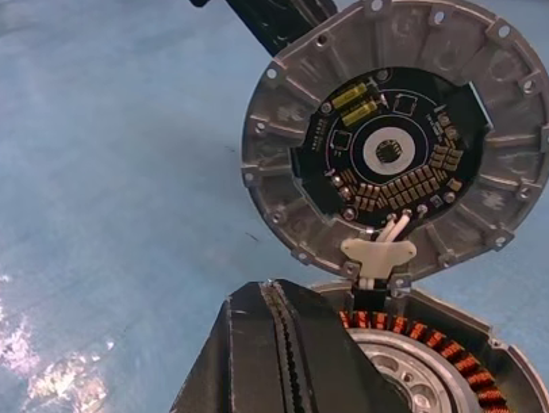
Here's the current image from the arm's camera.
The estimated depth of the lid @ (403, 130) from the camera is 17.0 cm.
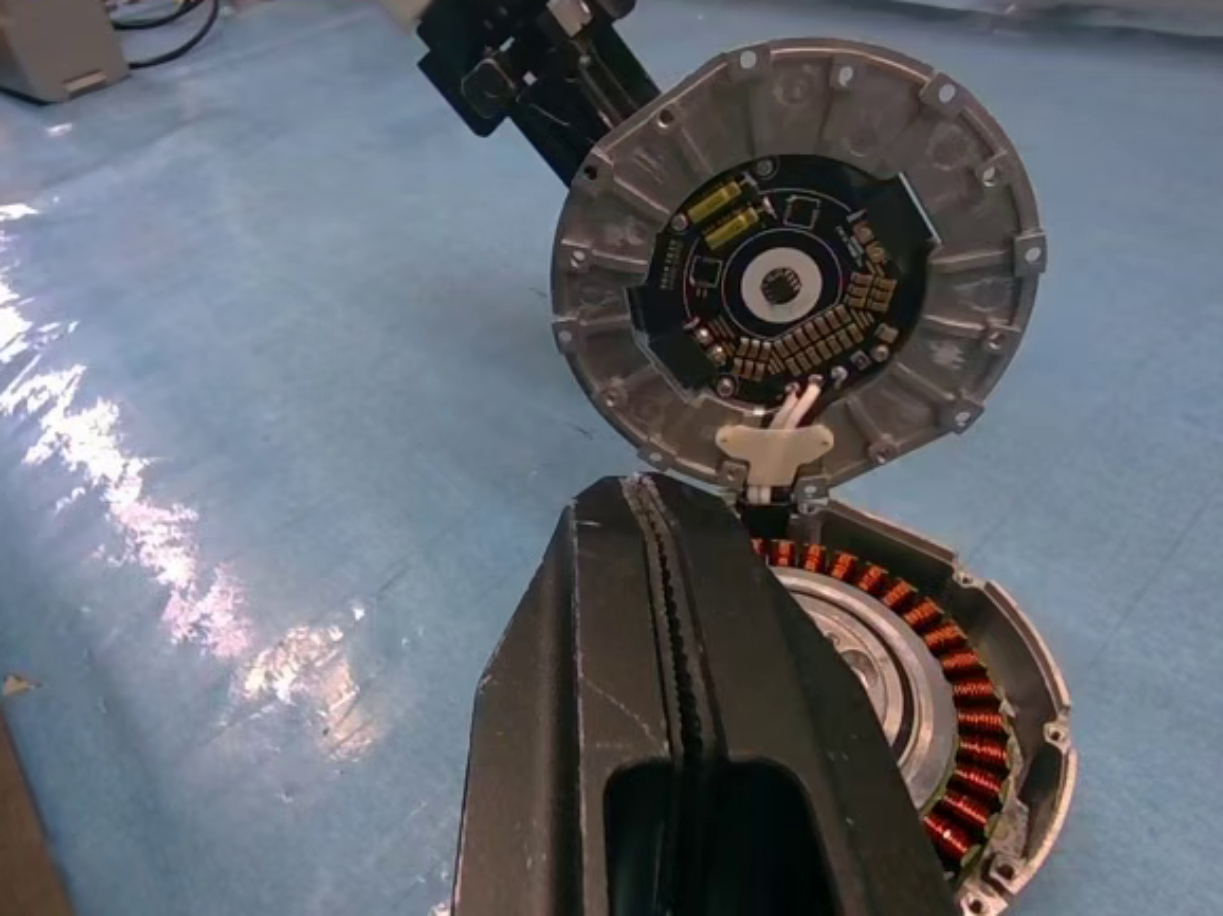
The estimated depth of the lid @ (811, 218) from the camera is 16.6 cm.
